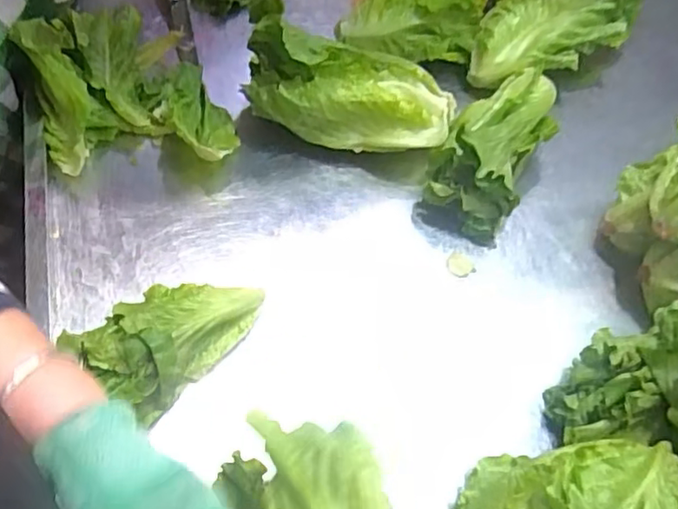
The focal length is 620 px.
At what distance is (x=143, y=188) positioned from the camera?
57.2 cm

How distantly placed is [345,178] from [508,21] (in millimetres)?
226

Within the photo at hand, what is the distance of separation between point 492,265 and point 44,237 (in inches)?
15.66

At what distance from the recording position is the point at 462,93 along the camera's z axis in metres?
0.71

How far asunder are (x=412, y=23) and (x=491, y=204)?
0.690ft

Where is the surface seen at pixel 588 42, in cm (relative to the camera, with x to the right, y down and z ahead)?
(24.1, -20.6, 67.7)

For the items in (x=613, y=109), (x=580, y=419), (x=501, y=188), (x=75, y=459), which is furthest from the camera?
(x=613, y=109)

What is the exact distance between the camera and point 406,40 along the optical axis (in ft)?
2.19

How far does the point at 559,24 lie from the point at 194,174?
38.8 centimetres

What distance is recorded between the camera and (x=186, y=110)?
585mm

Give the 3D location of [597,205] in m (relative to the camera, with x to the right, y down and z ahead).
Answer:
(0.241, -0.044, 0.637)

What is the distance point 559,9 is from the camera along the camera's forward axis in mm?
680

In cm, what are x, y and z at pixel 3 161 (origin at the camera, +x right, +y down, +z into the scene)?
(-35.2, -9.8, 62.3)

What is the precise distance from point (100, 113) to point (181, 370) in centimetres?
27.1

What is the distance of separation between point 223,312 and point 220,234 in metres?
0.10

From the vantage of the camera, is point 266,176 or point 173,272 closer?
point 173,272

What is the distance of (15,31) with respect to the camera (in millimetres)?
517

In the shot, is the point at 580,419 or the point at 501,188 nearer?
the point at 580,419

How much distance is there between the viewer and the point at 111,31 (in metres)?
0.60

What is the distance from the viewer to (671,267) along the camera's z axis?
1.794 ft

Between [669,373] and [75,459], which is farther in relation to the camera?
[669,373]

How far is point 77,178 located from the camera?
563mm

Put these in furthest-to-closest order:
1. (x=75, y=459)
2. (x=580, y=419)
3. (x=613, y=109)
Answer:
(x=613, y=109) → (x=580, y=419) → (x=75, y=459)
